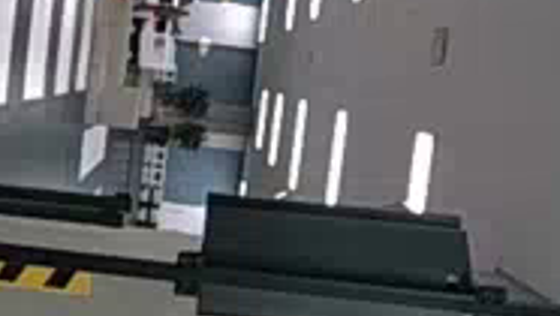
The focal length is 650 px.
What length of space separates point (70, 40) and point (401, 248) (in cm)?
430.3

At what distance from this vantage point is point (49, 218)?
2.391 meters

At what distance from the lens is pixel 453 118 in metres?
4.255

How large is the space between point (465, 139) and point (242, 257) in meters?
2.606

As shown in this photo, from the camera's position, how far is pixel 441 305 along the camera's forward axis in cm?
177.7

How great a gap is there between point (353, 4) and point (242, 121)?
21.362ft

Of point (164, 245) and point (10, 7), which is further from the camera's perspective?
point (10, 7)

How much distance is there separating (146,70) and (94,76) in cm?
264.6

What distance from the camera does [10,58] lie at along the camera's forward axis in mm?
3594

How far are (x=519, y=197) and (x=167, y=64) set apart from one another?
7124 millimetres

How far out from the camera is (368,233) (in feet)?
6.006

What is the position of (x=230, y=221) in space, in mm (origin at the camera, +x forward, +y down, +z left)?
(1765, 167, 139)

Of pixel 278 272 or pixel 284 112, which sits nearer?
pixel 278 272

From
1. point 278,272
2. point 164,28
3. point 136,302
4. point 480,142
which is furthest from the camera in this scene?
point 164,28

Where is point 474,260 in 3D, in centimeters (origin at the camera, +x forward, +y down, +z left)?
(376.7, 53.9, -101.8)

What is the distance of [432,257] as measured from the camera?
6.033 ft

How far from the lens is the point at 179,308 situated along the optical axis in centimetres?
246.1

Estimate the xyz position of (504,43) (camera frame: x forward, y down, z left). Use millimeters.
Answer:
(3671, -625, -1183)

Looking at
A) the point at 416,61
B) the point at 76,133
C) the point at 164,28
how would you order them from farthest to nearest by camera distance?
the point at 164,28
the point at 76,133
the point at 416,61

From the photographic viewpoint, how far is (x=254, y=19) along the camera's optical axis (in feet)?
42.464

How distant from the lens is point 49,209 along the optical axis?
239.3 centimetres

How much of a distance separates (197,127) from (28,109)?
8900 mm

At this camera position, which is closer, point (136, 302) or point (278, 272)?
point (278, 272)
